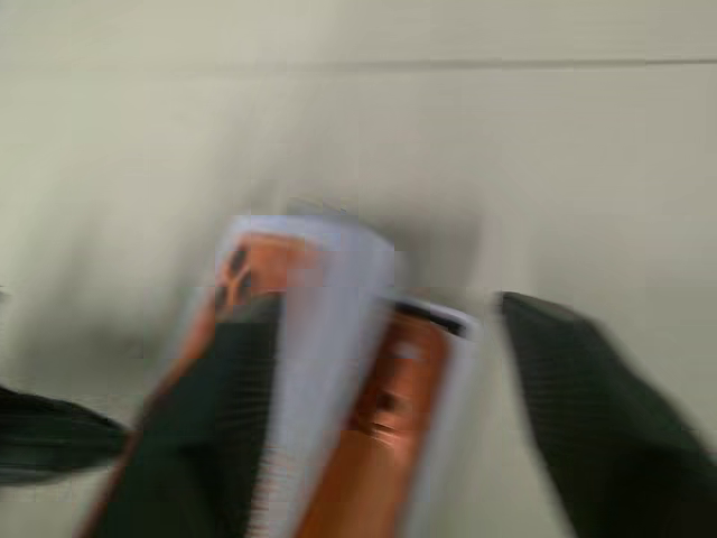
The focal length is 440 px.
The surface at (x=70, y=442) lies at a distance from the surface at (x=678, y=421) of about 188 mm.
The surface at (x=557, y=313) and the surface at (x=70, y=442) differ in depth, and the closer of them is the surface at (x=557, y=313).
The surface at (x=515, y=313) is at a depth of 95 mm.
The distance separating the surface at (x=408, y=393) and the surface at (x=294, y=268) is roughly 58 mm.
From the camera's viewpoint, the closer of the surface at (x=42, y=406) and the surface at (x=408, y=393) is the surface at (x=408, y=393).
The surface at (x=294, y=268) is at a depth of 156 mm.
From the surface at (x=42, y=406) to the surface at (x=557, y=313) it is 191 mm.
